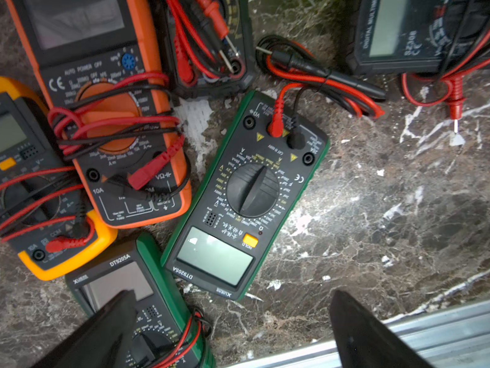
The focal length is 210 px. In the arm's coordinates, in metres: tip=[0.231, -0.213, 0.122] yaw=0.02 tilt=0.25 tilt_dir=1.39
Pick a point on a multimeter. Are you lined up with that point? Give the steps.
Multimeter: at (262, 169)
Going straight down, the gripper lands at: (227, 224)
Gap right in the image ≈ 0.029 m
Gap up in the image ≈ 0.045 m
Image right, in the arm's axes = (cos(yaw), sin(yaw)) = (cos(0.02), sin(0.02)) = (1.000, 0.020)
Image up, in the arm's axes = (-sin(yaw), cos(yaw)) = (-0.020, 1.000)
Move = gap right * image right + gap up * image up = 0.029 * (1.000, 0.020) + 0.045 * (-0.020, 1.000) = (0.028, 0.046) m
Goal = tip + move = (0.231, -0.213) + (0.028, 0.046) = (0.259, -0.167) m
Distance to move = sqrt(0.028^2 + 0.046^2) = 0.054 m
Lined up (within 0.02 m)? 0.054 >= 0.02, so no
